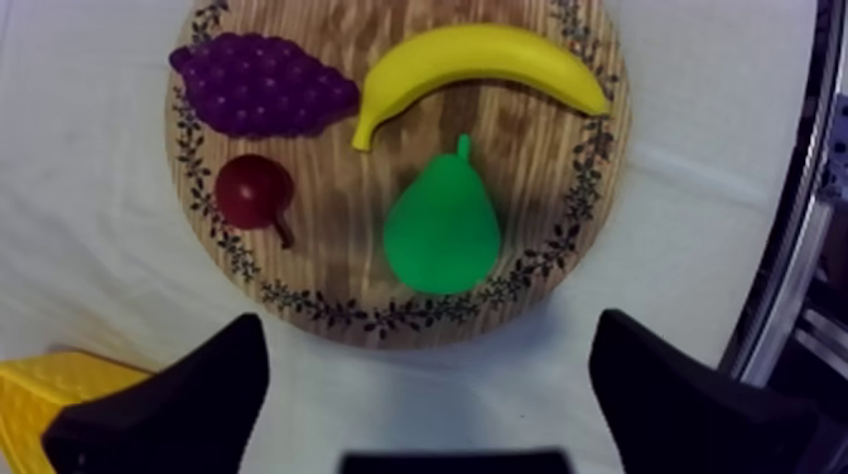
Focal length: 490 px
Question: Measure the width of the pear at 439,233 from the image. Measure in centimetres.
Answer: 6.9

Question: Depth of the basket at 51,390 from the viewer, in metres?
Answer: 0.302

